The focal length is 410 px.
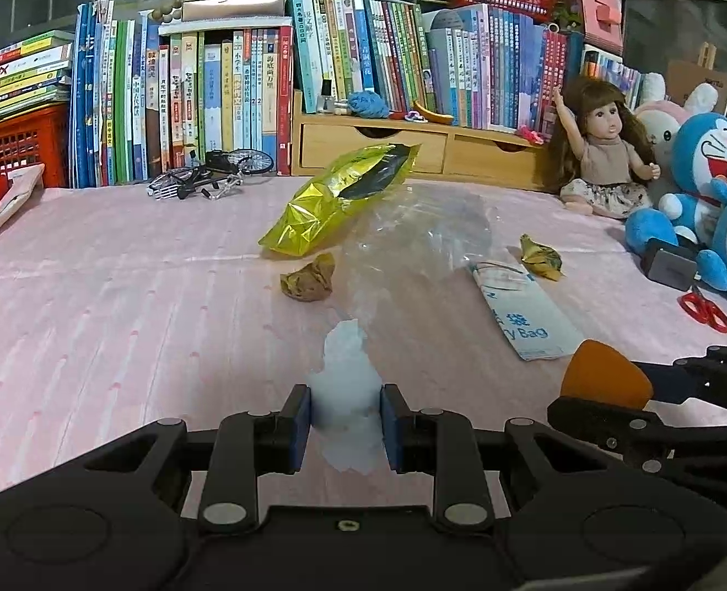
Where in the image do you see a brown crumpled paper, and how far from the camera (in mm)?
[308, 278], 291 mm

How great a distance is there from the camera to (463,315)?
29.6cm

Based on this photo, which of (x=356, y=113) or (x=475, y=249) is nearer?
(x=475, y=249)

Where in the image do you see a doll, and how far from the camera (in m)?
[607, 151], 0.574 m

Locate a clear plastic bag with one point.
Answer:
(421, 235)

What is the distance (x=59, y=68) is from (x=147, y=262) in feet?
1.351

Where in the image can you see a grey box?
[669, 270]

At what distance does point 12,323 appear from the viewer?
8.76 inches

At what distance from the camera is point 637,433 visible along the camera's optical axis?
0.122m

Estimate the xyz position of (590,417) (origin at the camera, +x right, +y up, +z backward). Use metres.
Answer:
(0.097, -0.051, -0.151)

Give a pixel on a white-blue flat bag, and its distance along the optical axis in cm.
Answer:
[524,311], 30.6 cm

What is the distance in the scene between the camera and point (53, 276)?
28.4 cm

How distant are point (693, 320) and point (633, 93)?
0.541 meters

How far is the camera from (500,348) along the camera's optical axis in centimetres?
26.4

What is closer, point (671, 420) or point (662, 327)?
point (671, 420)

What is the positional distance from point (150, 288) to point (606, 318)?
1.230 ft

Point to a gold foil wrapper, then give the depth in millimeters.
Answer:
(541,256), 370 millimeters

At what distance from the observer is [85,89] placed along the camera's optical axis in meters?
0.451

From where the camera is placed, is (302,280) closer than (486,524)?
No

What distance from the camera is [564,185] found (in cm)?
65.0

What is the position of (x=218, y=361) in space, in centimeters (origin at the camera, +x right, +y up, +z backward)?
(-8.4, -3.9, -22.7)

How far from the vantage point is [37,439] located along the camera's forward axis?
6.01 inches

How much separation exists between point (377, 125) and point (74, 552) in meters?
0.644
